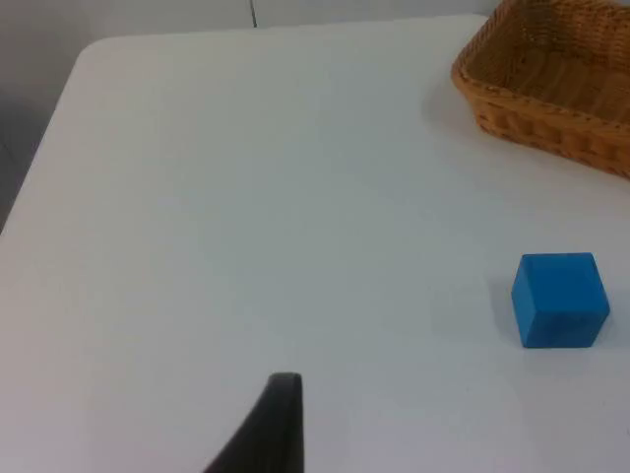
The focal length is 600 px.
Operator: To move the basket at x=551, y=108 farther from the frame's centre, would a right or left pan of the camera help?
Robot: left
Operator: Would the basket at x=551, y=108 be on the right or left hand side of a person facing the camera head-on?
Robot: left
